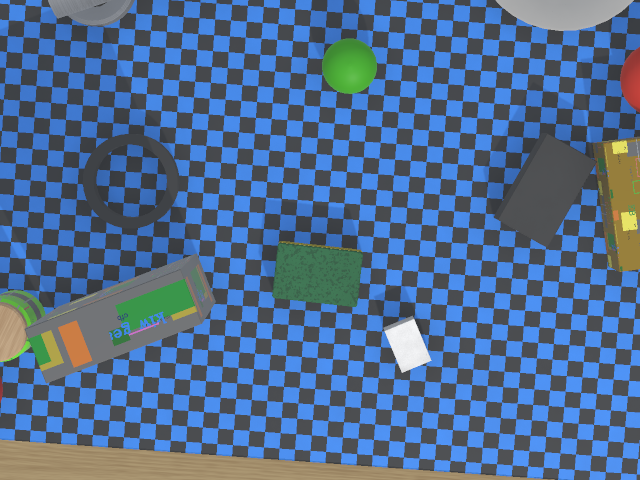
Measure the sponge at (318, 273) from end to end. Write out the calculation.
True size ≈ 8.7 cm
Edges: (275, 269), (359, 278)
Size in pixels = √((359 - 275)² + (278 - 269)²) = 84 px
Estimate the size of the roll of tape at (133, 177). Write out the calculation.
True size ≈ 9.8 cm
Edges: (97, 214), (164, 147)
Size in pixels = √((164 - 97)² + (214 - 147)²) = 95 px
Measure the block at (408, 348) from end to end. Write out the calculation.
True size ≈ 5.0 cm
Edges: (398, 322), (416, 366)
Size in pixels = √((416 - 398)² + (366 - 322)²) = 48 px
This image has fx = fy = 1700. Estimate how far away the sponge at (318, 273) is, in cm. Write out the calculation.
Distance from the camera = focal length · true size / size in pixels = 1700 · 8.7 / 84 = 176.1 cm
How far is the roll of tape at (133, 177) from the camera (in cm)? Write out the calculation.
Distance from the camera = focal length · true size / size in pixels = 1700 · 9.8 / 95 = 175.4 cm
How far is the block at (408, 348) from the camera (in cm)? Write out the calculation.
Distance from the camera = focal length · true size / size in pixels = 1700 · 5.0 / 48 = 177.1 cm
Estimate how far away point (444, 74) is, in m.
1.778
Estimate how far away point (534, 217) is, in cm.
174.3
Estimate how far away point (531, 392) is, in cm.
179.8
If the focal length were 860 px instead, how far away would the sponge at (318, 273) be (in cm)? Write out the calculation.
Distance from the camera = focal length · true size / size in pixels = 860 · 8.7 / 84 = 89.1 cm
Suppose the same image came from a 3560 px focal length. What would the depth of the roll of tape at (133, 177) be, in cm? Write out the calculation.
Distance from the camera = focal length · true size / size in pixels = 3560 · 9.8 / 95 = 367.2 cm
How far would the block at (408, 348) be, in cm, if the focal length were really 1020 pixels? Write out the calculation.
Distance from the camera = focal length · true size / size in pixels = 1020 · 5.0 / 48 = 106.2 cm
